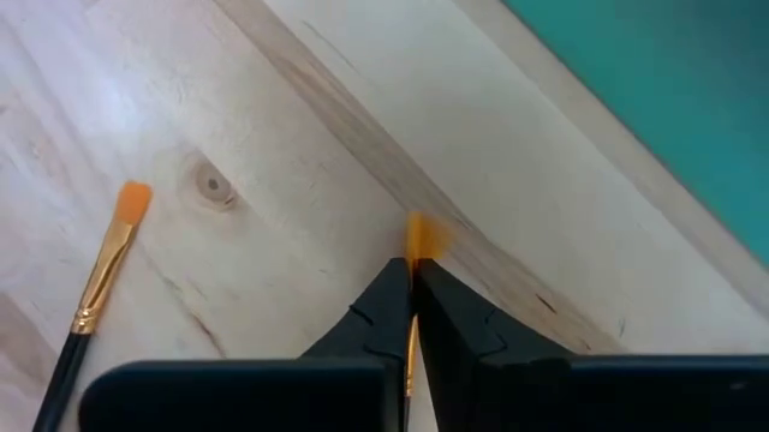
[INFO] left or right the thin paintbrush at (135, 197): left
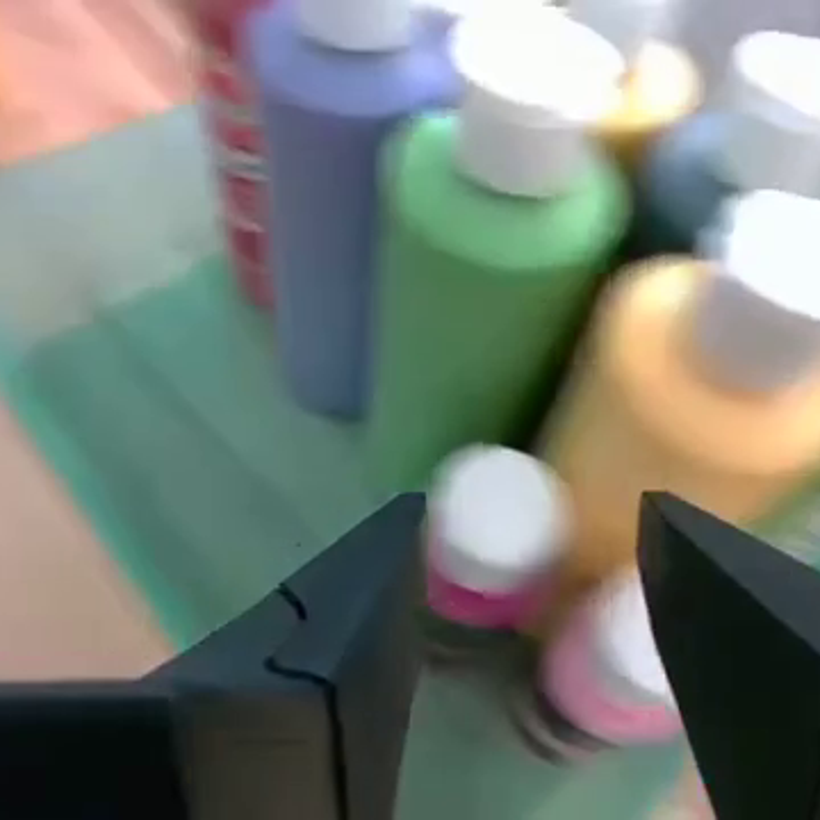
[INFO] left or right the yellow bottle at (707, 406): right
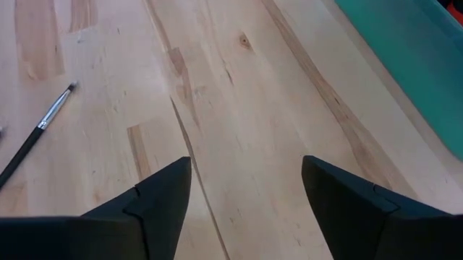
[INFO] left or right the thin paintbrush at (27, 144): left
